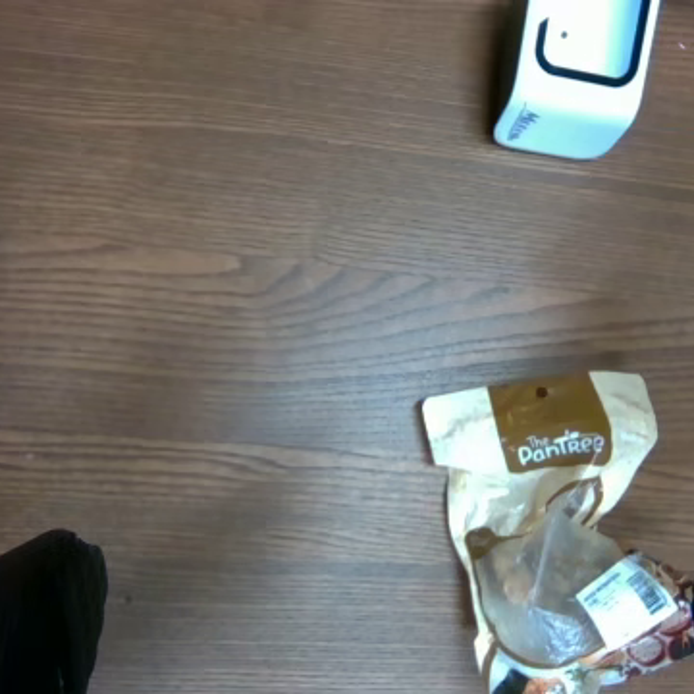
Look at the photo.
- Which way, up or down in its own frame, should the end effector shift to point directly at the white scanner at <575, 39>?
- up
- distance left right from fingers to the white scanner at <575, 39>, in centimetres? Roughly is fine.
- right: 12cm
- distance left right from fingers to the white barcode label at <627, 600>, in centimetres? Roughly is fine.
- right: 14cm
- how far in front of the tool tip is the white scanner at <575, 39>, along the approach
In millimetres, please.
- approx. 383mm
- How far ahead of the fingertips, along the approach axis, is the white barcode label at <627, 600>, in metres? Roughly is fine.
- approx. 0.20m
